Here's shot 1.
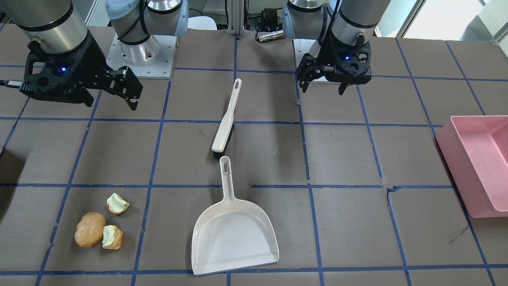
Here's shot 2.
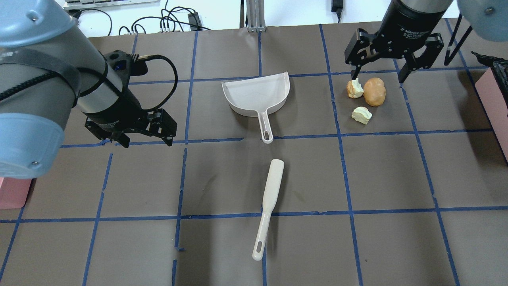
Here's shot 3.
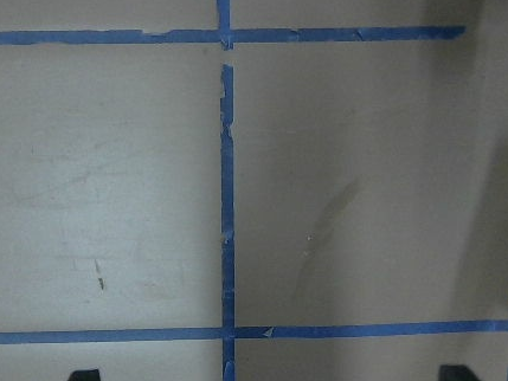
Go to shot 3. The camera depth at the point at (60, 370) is 44.5 centimeters.
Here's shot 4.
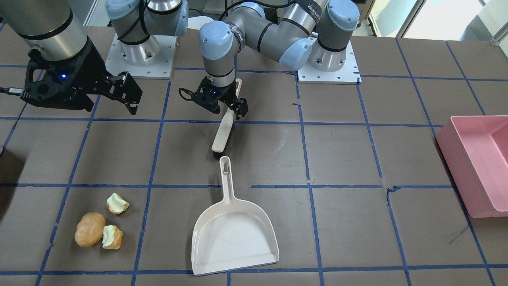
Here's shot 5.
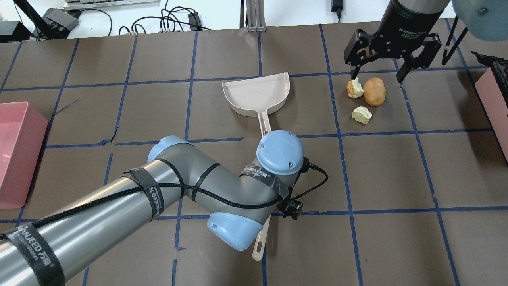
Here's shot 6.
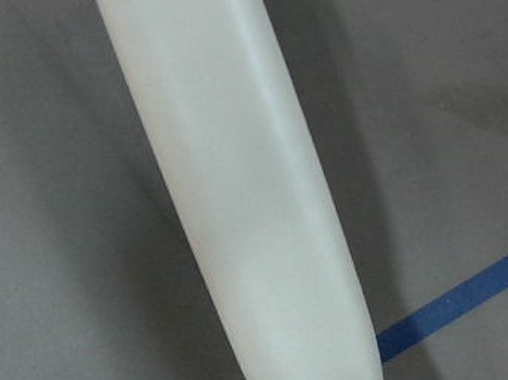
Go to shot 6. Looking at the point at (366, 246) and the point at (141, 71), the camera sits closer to the point at (141, 71).
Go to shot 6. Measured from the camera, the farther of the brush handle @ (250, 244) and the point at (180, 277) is the point at (180, 277).
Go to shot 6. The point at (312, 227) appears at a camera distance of 17.4 centimeters.
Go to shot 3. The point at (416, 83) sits 43.3 centimeters from the camera.
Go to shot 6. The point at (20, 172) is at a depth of 23.6 centimeters.
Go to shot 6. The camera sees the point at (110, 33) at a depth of 17.4 centimeters.
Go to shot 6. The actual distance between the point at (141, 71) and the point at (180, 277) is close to 8.8 centimeters.
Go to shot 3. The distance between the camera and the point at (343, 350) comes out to 46.1 centimeters.
